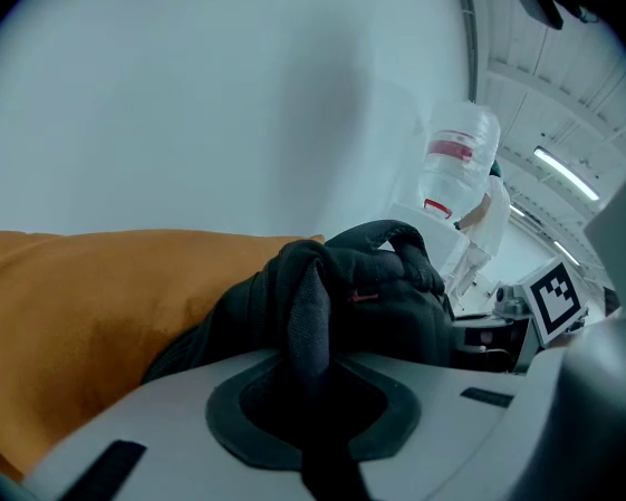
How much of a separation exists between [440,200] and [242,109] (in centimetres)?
63.7

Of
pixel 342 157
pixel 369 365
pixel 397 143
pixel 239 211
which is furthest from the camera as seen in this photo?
pixel 397 143

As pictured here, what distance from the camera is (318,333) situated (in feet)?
0.268

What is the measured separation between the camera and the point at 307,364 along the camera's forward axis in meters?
0.076

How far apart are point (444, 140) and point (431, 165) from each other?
0.355 ft

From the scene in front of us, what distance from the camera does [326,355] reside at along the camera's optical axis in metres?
0.082

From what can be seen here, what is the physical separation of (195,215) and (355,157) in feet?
1.370

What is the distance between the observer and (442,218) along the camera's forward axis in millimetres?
511

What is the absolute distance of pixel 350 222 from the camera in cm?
59.5

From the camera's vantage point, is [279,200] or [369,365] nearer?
[369,365]

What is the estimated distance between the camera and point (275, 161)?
0.932 ft

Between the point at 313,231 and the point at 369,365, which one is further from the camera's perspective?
the point at 313,231

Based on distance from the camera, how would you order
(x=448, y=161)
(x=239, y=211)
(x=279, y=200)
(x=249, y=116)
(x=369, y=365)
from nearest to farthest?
(x=369, y=365), (x=249, y=116), (x=239, y=211), (x=279, y=200), (x=448, y=161)

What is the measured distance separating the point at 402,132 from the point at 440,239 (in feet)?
1.398

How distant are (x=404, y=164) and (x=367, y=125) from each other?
0.323 meters

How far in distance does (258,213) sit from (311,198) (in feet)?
0.470

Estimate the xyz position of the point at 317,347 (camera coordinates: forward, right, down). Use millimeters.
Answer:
(80, 3, 50)

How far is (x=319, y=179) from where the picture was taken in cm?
38.7

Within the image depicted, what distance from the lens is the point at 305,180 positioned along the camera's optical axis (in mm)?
357

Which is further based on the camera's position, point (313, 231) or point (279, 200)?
point (313, 231)

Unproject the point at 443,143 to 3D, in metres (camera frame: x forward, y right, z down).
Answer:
(0.465, 0.461, -0.386)

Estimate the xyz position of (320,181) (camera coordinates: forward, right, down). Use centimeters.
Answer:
(39.3, 1.9, -16.7)

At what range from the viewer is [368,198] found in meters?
0.599
